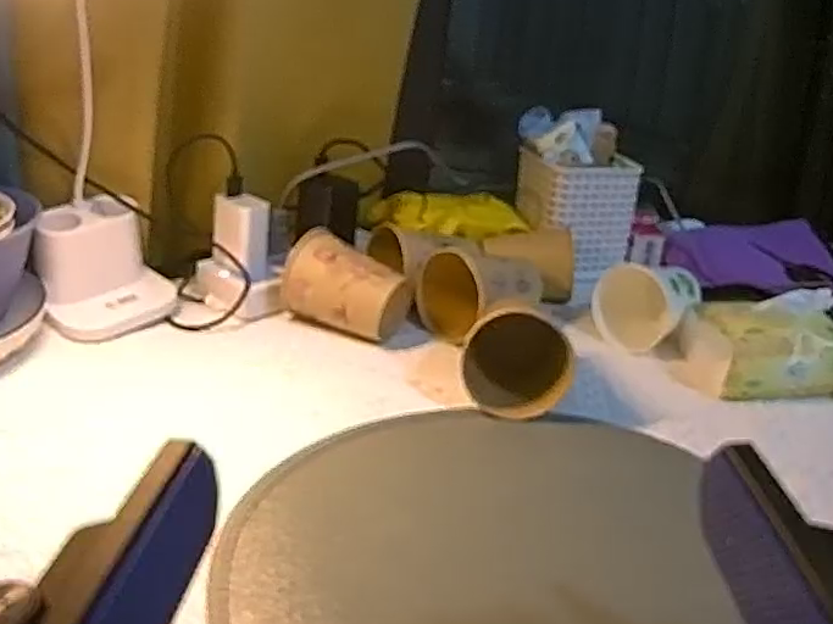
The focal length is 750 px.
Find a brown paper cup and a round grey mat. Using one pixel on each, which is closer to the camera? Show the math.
Brown paper cup: at (516, 361), depth ≈ 48.7 cm
Round grey mat: at (493, 619), depth ≈ 30.7 cm
Comparison: 30.7 < 48.7
Closer: round grey mat
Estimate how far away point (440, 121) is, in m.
0.773
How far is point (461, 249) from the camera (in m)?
0.622
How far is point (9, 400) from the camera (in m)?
0.400
